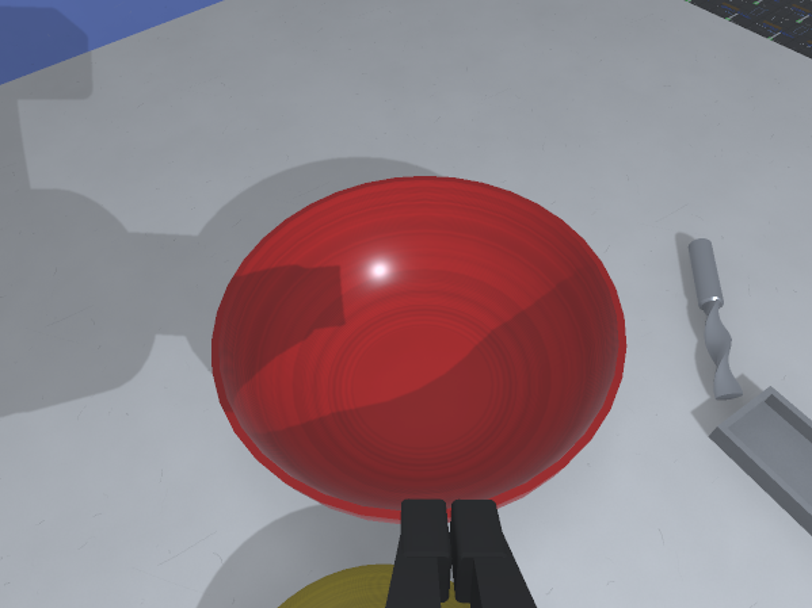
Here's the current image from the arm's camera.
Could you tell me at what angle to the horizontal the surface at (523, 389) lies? Approx. 37°
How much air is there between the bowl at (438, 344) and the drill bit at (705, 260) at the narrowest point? Approx. 6.9 cm
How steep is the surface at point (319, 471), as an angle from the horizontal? Approx. 55°
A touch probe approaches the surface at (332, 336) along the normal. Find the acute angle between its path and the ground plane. Approx. 53°
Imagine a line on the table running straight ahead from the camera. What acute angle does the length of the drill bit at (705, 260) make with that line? Approx. 13°
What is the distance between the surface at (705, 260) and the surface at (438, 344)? Approx. 15.1 cm
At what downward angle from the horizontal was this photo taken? Approx. 53°
